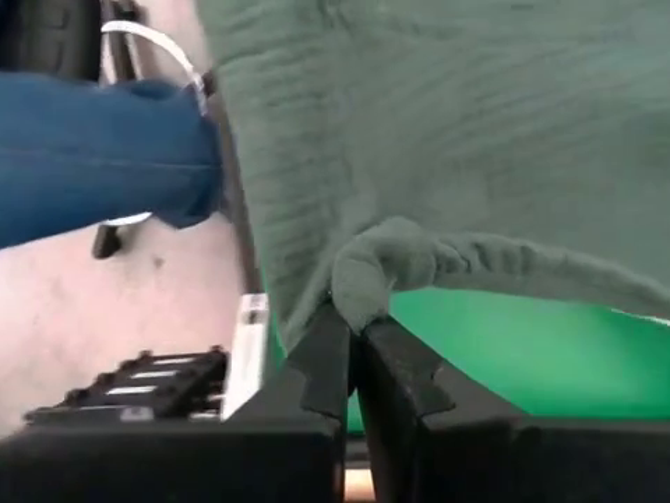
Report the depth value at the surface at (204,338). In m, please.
1.238 metres
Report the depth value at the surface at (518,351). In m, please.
0.312 metres
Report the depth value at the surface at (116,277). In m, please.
1.266 metres
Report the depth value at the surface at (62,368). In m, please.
1.321 metres
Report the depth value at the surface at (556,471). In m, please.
0.035 metres
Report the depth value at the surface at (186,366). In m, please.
0.458 metres
